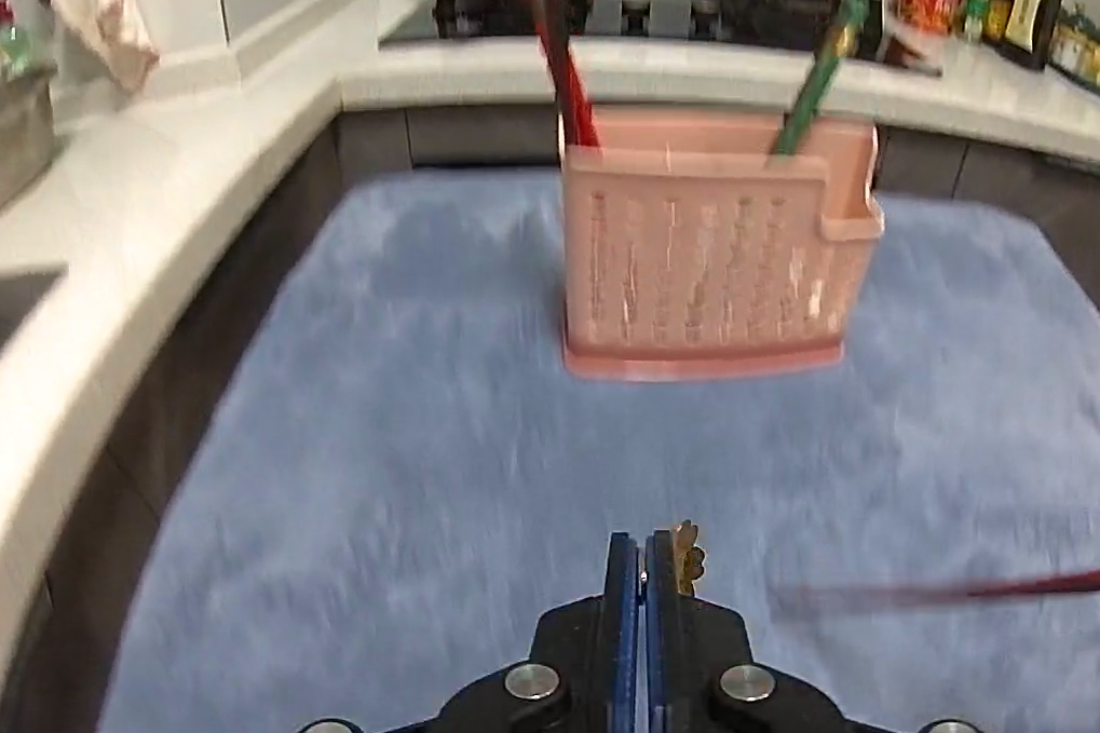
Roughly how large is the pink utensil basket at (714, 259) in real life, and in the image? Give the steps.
Real span ≈ 16.1 cm
Edge pixels: (722, 112), (722, 376)
Span in the image = 376 - 112 = 264 px
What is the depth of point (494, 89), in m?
0.684
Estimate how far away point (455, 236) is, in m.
0.510
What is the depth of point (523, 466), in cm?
35.7
